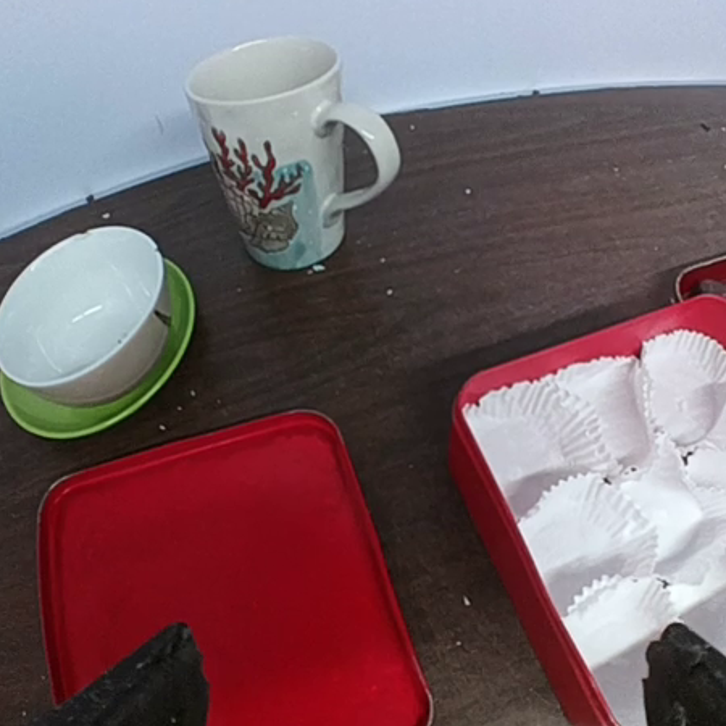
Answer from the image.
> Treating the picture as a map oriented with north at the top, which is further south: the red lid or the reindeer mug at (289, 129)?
the red lid
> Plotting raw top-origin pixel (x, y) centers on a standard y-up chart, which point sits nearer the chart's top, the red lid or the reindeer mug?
the red lid
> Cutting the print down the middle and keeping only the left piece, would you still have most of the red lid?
yes
